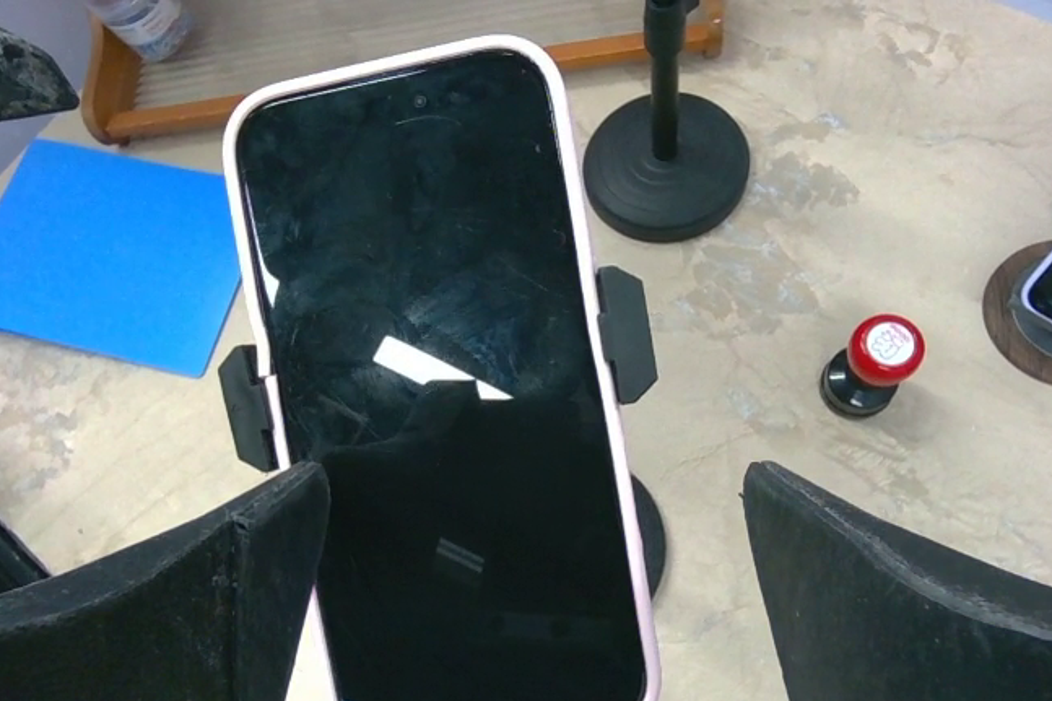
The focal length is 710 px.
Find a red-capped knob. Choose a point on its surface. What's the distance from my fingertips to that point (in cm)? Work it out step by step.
Where the fingertips would meet: pixel (535, 474), depth ≈ 15.0 cm
Red-capped knob: pixel (886, 348), depth ≈ 35.3 cm
Ahead = object depth - fingertip depth = 35.3 - 15.0 = 20.3 cm
Right of the fingertips ≈ 17.4 cm
Down from the fingertips ≈ -4.2 cm
Distance = √(ahead² + right² + down²) = √(20.3² + 17.4² + (-4.2)²) = 27.1 cm
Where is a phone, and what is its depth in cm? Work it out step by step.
Position in the image: (402, 161)
Edge pixels: (273, 433), (609, 377)
Apparent size = √((609 - 273)² + (433 - 377)²) = 341 px
Physical size ≈ 7.2 cm
Distance from the camera = focal length × physical size / apparent size = 710 × 7.2 / 341 = 15.0 cm
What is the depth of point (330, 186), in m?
0.145
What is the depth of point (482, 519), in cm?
14.9
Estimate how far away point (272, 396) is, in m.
0.148
